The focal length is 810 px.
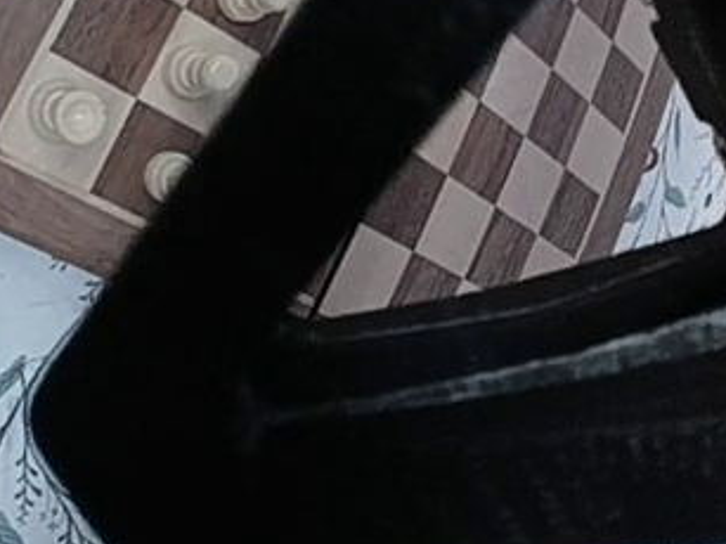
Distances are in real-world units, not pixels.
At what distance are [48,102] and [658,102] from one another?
11.00 inches

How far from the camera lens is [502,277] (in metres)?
0.32

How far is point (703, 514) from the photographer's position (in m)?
0.05

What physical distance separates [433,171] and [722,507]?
0.25 m

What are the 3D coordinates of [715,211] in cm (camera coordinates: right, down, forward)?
(21.4, -3.0, 45.9)

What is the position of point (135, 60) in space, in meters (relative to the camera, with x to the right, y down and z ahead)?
(-0.065, -0.060, 0.219)

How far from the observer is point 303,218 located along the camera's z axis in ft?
0.15

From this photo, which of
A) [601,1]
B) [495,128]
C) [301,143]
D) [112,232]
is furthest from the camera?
[601,1]

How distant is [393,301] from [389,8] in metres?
0.25

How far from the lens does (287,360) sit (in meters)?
0.06

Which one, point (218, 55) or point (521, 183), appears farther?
point (521, 183)

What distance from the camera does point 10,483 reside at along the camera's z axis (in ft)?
0.83

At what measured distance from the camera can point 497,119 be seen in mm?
303

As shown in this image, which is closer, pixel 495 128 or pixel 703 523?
pixel 703 523

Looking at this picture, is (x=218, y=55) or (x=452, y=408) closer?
(x=452, y=408)

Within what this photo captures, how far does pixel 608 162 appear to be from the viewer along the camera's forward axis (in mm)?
349

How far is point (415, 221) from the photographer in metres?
0.29

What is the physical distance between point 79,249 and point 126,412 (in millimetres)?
184

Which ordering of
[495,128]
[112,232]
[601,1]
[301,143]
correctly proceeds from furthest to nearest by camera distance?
[601,1], [495,128], [112,232], [301,143]

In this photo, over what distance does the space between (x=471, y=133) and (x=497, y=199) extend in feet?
0.10

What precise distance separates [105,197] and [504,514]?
197mm

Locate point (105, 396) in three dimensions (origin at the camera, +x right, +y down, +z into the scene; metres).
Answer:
(-0.017, 0.009, 0.052)

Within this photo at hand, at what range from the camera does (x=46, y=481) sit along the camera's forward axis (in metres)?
0.26
